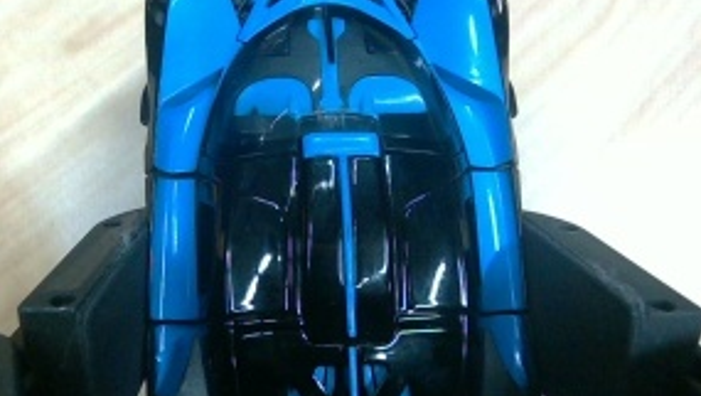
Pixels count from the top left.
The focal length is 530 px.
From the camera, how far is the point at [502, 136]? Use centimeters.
9.1 centimeters
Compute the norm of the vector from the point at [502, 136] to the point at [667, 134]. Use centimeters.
12.6 centimeters
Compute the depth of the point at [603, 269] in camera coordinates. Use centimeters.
7.6 centimeters
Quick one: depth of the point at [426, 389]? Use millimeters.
77 millimeters
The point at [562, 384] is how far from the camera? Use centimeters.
8.1 centimeters
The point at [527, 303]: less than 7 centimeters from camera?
no
